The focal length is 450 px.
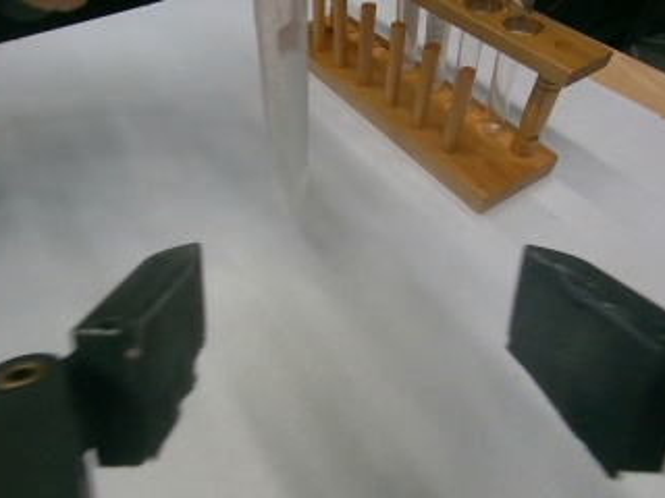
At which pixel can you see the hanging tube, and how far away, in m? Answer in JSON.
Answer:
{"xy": [283, 94], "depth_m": 0.160}

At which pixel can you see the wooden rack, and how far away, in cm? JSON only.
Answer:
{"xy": [456, 113], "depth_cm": 27.3}

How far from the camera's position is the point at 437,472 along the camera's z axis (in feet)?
0.635

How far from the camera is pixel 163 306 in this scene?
72 mm

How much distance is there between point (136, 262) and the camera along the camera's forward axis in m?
0.256

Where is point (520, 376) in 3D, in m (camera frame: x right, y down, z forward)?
(0.090, 0.062, 0.221)

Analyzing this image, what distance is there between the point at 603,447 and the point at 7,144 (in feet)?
1.261

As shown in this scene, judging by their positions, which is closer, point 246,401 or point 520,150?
point 246,401

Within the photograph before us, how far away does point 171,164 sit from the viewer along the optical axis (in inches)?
12.05

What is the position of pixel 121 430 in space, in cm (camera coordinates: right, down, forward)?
(-3.2, 2.8, 6.7)

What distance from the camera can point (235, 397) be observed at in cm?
21.1

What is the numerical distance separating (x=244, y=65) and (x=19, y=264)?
9.30 inches

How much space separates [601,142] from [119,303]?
0.352 meters

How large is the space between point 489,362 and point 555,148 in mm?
179

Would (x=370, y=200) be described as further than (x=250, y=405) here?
Yes

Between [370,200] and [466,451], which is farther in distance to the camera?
[370,200]

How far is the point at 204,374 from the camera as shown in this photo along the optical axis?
217mm

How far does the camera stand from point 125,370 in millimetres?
64

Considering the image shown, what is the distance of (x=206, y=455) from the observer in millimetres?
195
